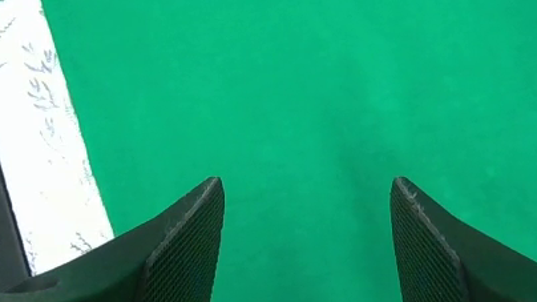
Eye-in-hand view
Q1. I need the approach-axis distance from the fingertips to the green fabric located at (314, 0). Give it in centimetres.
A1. Approx. 13.5 cm

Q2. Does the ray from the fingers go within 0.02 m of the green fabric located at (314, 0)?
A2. No

